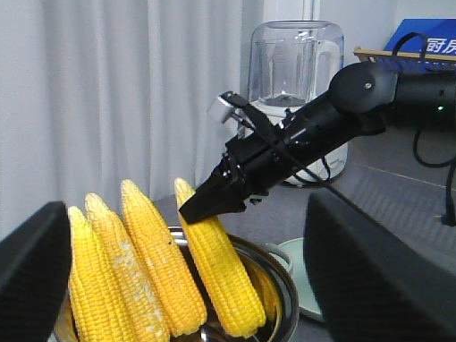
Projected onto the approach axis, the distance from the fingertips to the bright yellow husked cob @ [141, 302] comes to 24.9 cm.
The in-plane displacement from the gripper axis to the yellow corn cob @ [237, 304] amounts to 5.7 cm to the right and 27.6 cm down.
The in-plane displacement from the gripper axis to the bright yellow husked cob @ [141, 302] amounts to 4.0 cm to the left and 27.1 cm down.
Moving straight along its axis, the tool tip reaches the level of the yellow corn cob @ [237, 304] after 24.9 cm.
